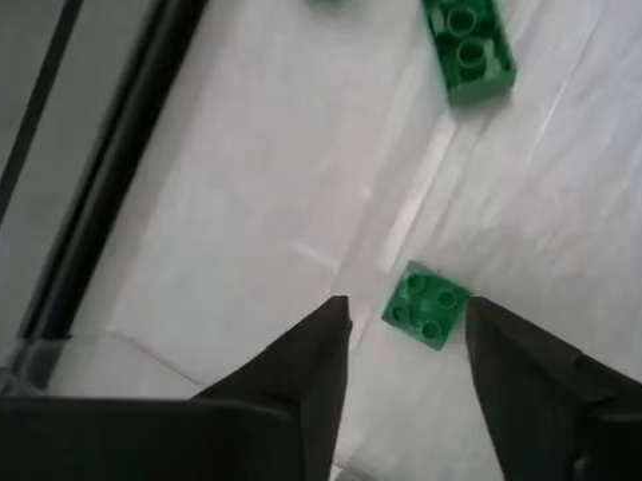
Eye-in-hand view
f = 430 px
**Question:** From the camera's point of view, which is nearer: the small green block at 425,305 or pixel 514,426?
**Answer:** Pixel 514,426.

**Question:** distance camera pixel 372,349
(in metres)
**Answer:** 0.230 m.

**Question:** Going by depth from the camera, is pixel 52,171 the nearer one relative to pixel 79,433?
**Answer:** No.

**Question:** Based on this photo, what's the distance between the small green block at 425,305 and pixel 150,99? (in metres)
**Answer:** 0.207 m.

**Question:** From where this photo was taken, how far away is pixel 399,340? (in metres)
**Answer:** 0.225 m.

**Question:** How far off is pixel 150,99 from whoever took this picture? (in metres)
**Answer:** 0.275 m.

